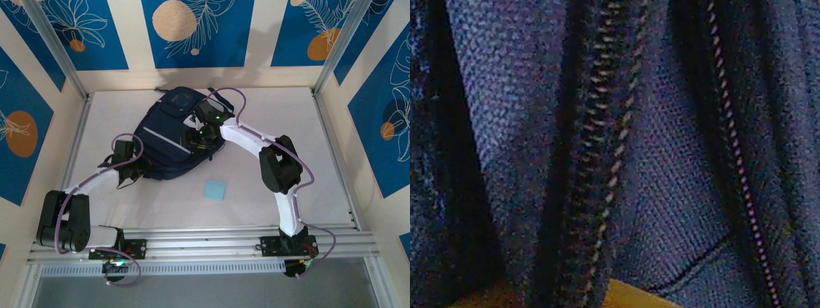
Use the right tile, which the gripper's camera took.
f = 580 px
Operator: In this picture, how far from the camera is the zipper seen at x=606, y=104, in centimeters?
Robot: About 6.6 centimeters from the camera.
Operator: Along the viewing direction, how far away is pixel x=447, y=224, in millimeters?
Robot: Depth: 78 millimeters.
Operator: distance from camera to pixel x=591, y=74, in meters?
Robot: I'd say 0.065 meters.
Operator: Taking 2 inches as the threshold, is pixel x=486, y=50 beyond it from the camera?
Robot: yes
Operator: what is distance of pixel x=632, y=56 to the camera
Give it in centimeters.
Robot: Roughly 6.4 centimeters from the viewpoint.
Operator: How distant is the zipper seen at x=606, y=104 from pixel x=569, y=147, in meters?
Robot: Around 0.007 meters.
